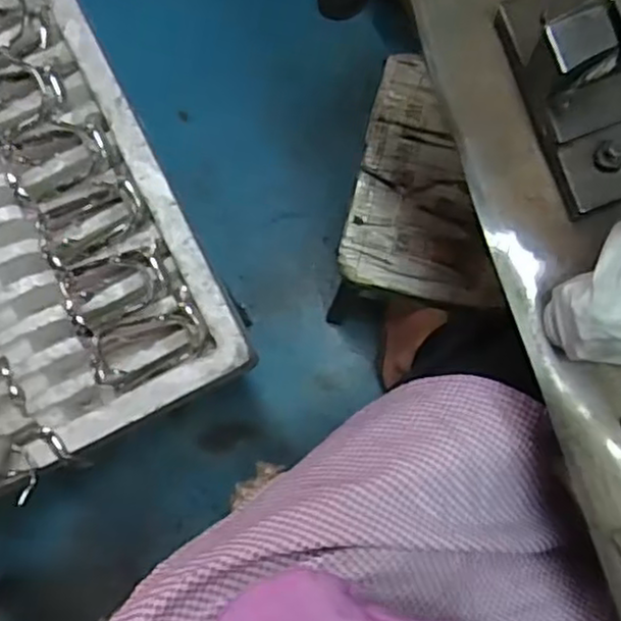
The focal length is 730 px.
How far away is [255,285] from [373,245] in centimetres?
43.7

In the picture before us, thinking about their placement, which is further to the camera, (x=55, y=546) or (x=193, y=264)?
(x=55, y=546)

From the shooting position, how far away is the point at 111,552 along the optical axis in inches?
47.77

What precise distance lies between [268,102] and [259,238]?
247mm

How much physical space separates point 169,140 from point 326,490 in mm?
954

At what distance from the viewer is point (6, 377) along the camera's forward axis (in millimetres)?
686

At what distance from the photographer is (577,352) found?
38.5cm

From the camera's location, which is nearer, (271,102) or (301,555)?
(301,555)

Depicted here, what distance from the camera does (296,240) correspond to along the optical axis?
125.3 centimetres

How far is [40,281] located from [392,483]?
389mm

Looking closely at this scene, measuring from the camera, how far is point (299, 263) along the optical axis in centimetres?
124.1

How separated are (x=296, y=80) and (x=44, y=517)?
852 mm

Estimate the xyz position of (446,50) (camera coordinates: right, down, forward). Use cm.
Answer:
(8.1, -15.4, 43.7)

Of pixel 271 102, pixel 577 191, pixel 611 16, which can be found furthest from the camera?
pixel 271 102

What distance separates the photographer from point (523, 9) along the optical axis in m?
0.417

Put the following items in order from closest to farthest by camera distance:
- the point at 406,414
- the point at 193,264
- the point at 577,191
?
the point at 577,191 < the point at 406,414 < the point at 193,264

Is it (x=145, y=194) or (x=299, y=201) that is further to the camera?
(x=299, y=201)

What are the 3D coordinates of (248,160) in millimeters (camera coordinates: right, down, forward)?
(-108, -260, 1286)

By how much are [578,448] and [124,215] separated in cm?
47.8

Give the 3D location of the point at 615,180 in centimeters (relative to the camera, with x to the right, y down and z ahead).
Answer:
(17.2, -7.3, 40.7)

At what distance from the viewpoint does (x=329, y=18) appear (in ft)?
4.308

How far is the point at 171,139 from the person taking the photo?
1.296 m

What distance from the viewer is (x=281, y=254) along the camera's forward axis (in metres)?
1.252
